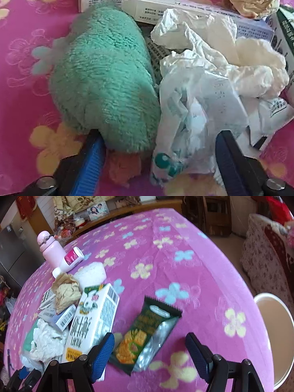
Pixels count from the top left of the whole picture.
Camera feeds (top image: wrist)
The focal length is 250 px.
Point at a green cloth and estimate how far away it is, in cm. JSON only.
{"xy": [103, 75], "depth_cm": 11.6}
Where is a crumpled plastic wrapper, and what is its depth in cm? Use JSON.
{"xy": [196, 120], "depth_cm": 11.9}
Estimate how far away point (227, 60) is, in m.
0.148
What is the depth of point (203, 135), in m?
0.122
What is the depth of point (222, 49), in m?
0.152
